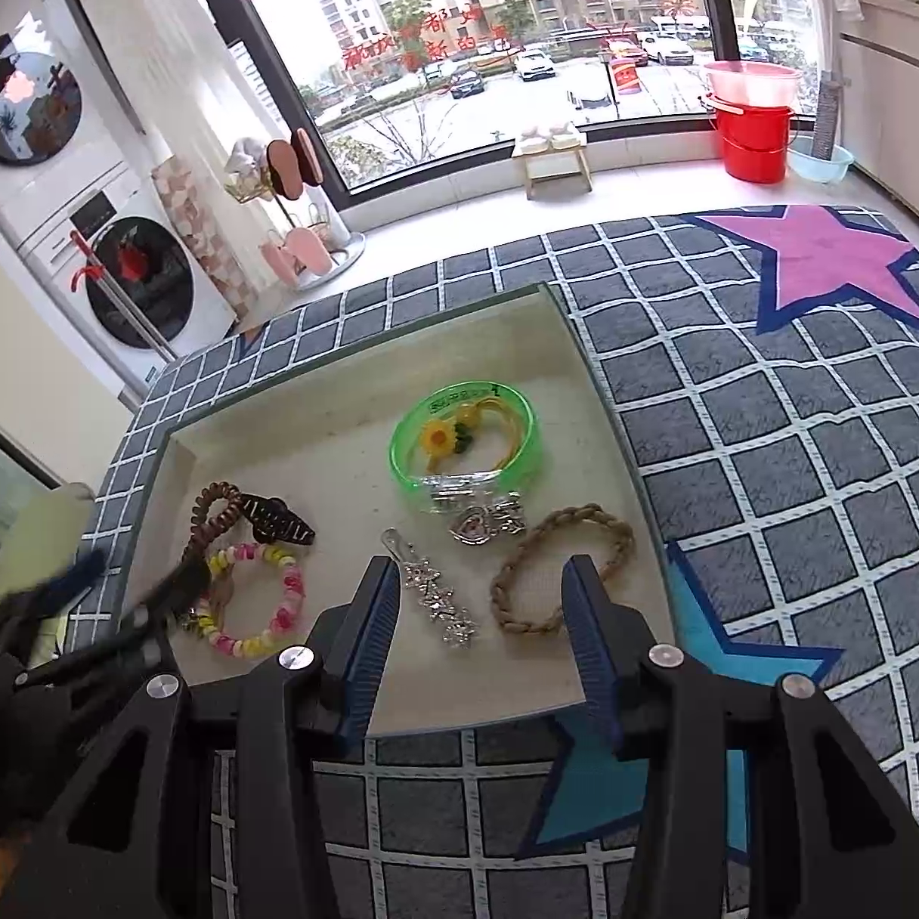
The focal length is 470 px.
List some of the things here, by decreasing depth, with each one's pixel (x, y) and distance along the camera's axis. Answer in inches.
1. red bucket: [755, 140]; 44.7 in
2. white washing machine: [125, 222]; 43.5 in
3. beige rectangular tray: [315, 439]; 10.8 in
4. green plastic bracelet: [404, 440]; 9.1 in
5. yellow flower hair tie: [440, 438]; 9.0 in
6. brown coiled hair tie: [205, 530]; 9.0 in
7. black hair clip: [271, 521]; 8.7 in
8. colorful beaded bracelet: [288, 611]; 7.9 in
9. silver hair clip: [476, 524]; 7.9 in
10. silver hair clip: [419, 577]; 7.7 in
11. brown braided bracelet: [621, 532]; 7.1 in

